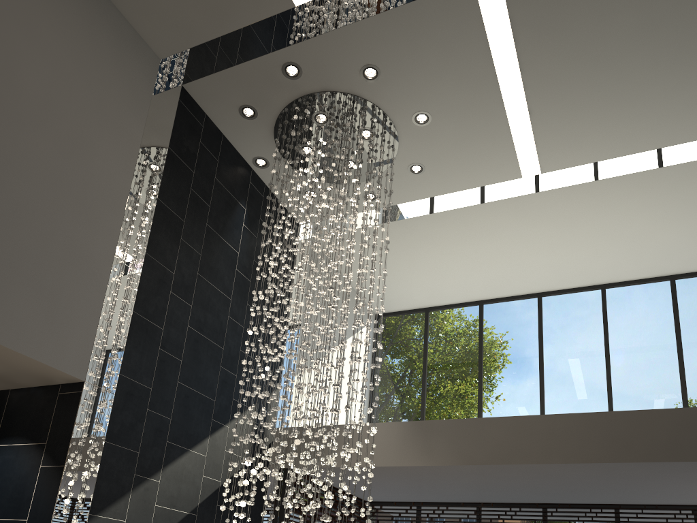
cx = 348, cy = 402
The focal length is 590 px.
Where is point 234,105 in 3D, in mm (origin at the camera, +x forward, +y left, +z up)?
(5802, 1127, 2932)

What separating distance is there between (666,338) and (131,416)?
6.76 meters

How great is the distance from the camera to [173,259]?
5.35m

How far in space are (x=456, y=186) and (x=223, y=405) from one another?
359cm

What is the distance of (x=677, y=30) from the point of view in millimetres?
4701

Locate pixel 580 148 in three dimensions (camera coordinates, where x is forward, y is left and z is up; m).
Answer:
(5.97, -2.36, 2.58)

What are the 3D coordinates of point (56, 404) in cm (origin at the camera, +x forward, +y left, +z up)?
(443, 221, -1)

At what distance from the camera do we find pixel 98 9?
472cm

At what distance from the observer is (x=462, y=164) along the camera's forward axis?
6.32 m

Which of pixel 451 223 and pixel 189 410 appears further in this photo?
pixel 451 223

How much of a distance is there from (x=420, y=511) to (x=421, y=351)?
2.51 m

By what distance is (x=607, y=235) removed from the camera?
728 centimetres

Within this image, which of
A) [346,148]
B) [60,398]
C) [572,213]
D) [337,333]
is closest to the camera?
[60,398]

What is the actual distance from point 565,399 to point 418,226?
3105 mm

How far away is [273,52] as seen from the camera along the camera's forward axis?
5.18 meters

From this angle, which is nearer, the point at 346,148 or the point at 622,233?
the point at 346,148

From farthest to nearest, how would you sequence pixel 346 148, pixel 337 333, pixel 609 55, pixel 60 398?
pixel 337 333 → pixel 346 148 → pixel 609 55 → pixel 60 398

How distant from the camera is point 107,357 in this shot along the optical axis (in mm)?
4593

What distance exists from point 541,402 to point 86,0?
6.74 metres

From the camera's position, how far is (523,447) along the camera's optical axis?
580 cm

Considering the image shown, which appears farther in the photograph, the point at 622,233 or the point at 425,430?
the point at 622,233

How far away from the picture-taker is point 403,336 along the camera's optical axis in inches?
374

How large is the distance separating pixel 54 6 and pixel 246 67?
1614 millimetres
